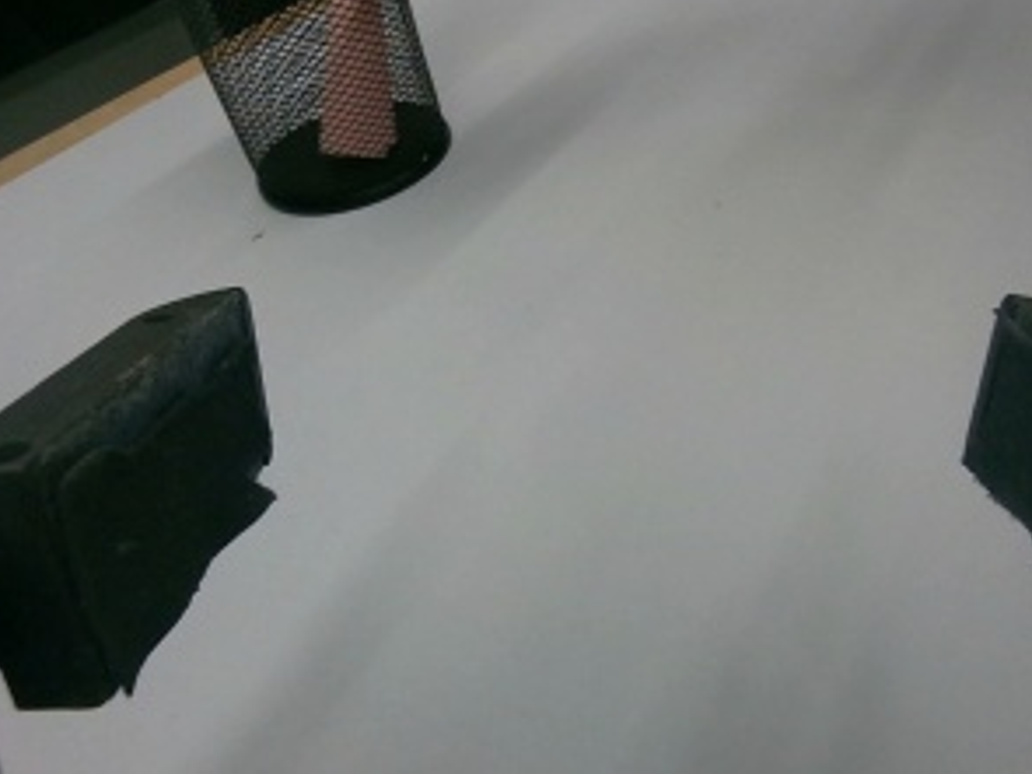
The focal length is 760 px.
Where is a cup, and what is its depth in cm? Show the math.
Position in the image: (313, 75)
Endpoints: (212, 80), (414, 23)
Size in the image = sqrt((414 - 212)**2 + (80 - 23)**2) = 210 px
Actual size ~ 7.5 cm
Depth = focal length * actual size / size in the image = 760 * 7.5 / 210 = 27.1 cm
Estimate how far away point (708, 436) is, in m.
0.186
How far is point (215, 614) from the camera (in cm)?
17.2
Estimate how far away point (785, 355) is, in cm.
20.1
